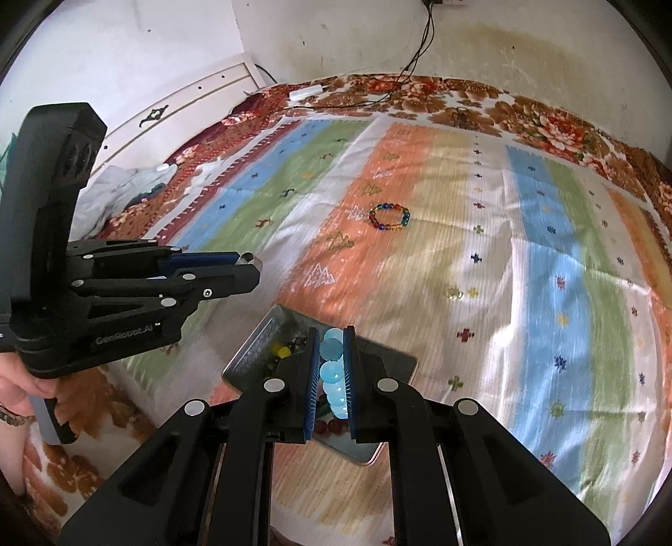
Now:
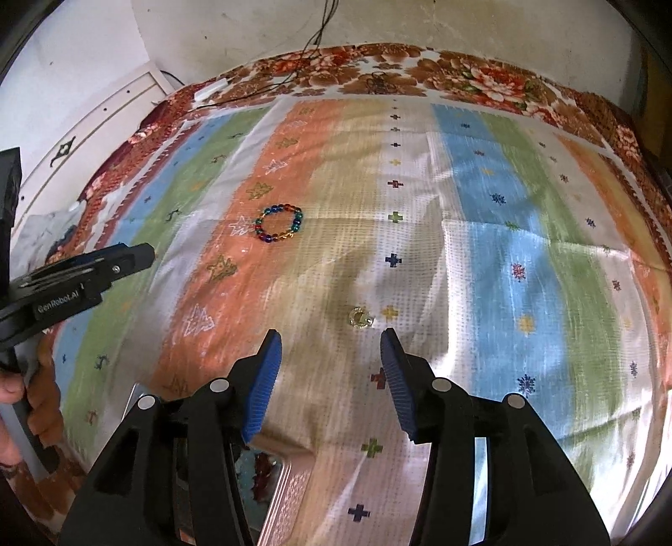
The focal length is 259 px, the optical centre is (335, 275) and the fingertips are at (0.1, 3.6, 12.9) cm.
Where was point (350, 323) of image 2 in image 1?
[445, 295]
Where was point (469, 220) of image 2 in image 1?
[529, 240]
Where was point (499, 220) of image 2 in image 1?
[550, 245]
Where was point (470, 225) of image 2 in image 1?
[530, 244]
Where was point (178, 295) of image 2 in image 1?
[297, 255]
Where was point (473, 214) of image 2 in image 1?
[533, 237]
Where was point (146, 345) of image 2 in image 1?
[261, 289]
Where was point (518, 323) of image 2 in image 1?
[557, 318]
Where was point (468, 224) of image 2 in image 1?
[529, 243]
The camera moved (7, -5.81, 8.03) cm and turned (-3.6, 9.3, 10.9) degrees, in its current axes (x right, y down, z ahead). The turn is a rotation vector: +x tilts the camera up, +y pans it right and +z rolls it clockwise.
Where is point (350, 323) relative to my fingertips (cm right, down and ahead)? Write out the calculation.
In image 1: (445, 295)
Lens distortion: small
Without the rotation = (445, 295) rotated by (3.6, -9.3, -10.9) degrees = (399, 262)
Parallax in y = 262 - 323 = -61 px
Pixels from centre = 262 - 275 = -13 px
Depth = (focal length · move down - pixels from centre · move ahead) / parallax = (259 · (-5.81) - (-13) · 8.03) / (-61) = (-1504.79 - (-104.39)) / (-61) = -1400.4 / (-61) = 23.0 cm
Right of the camera ≈ 1.4 cm
Down from the camera ≈ 4.4 cm
From the fingertips = (right, down, depth) - fingertips = (1.4, 4.4, 23.0) - (0.1, 3.6, 12.9) = (1.3, 0.8, 10.1) cm
Between the fingers? no
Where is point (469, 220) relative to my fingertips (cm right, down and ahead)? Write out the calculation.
In image 1: (529, 240)
Lens distortion: too large to triangulate
Depth by eye ≈ 26.4 cm
Right of the camera ≈ 15.4 cm
Down from the camera ≈ -6.3 cm
From the fingertips = (right, down, depth) - fingertips = (15.4, -6.3, 26.4) - (0.1, 3.6, 12.9) = (15.3, -9.9, 13.5) cm
Between the fingers? no
